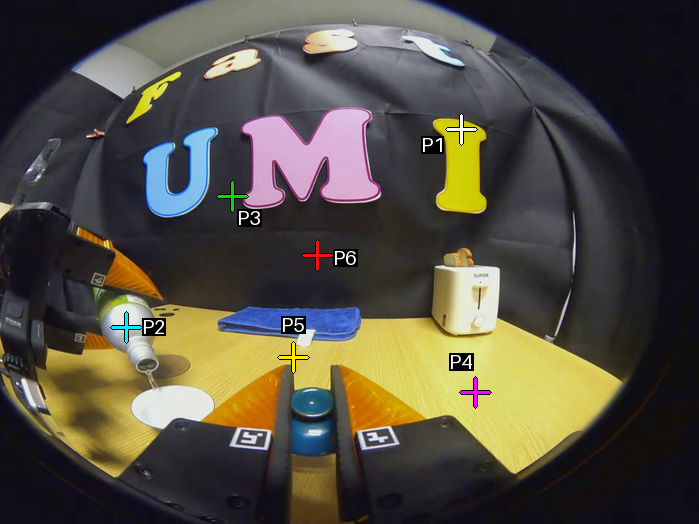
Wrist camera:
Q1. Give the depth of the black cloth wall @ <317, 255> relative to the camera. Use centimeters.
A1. 66.1

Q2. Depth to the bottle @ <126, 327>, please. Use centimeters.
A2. 15.0

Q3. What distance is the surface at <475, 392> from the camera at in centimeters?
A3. 23.4

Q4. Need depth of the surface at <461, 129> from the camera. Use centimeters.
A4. 51.2

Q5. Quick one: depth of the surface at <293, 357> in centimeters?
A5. 39.3

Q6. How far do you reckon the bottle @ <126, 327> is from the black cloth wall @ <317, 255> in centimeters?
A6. 53.8

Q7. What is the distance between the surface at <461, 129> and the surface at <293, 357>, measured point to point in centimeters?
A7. 77.5

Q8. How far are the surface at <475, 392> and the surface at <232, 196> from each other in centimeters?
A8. 79.8

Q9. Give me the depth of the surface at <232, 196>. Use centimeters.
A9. 63.8

